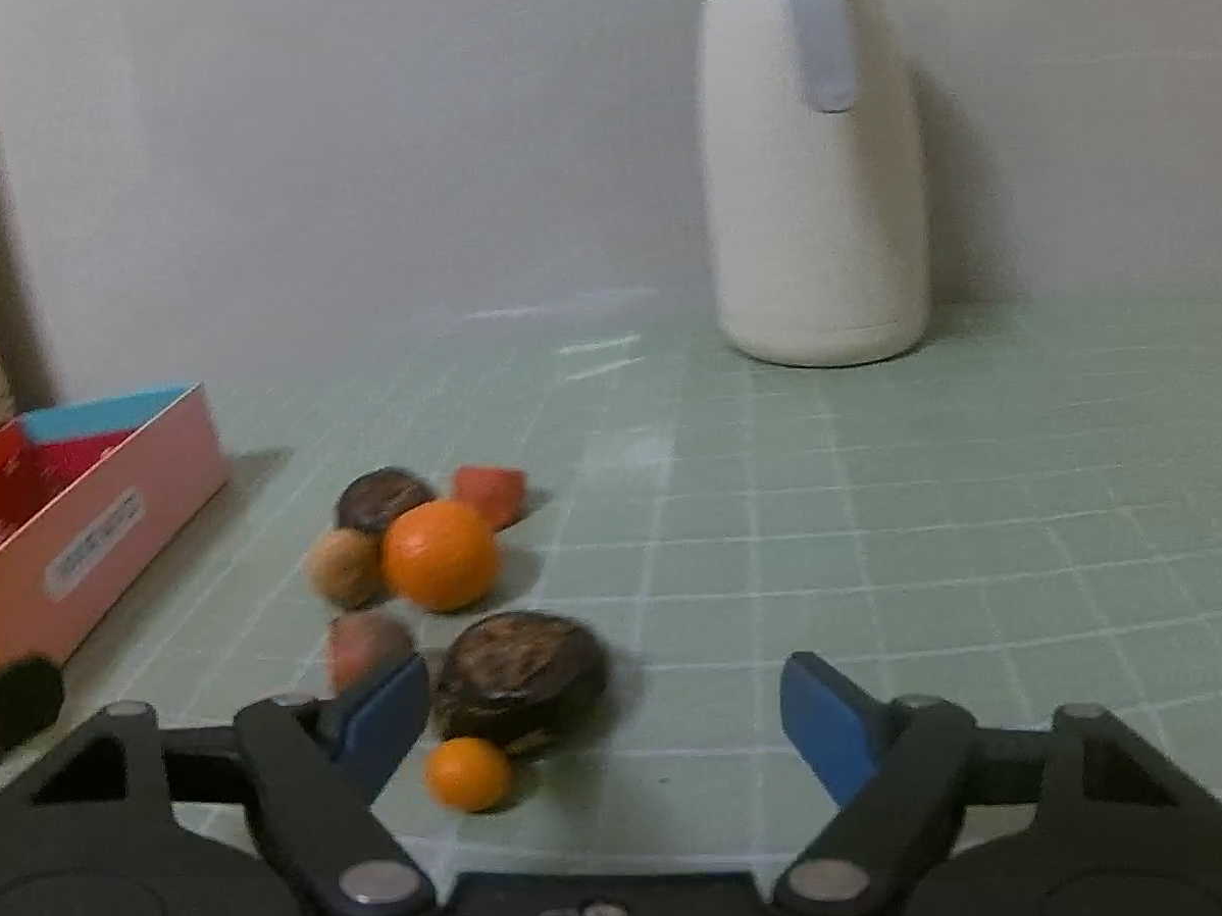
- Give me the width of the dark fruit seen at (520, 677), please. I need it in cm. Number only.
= 4.2
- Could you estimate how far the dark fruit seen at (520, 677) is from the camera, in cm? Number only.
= 18.2
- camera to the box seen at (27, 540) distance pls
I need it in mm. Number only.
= 233
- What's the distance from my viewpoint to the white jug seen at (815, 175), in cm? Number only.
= 35.0
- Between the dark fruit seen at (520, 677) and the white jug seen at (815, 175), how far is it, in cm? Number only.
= 29.2
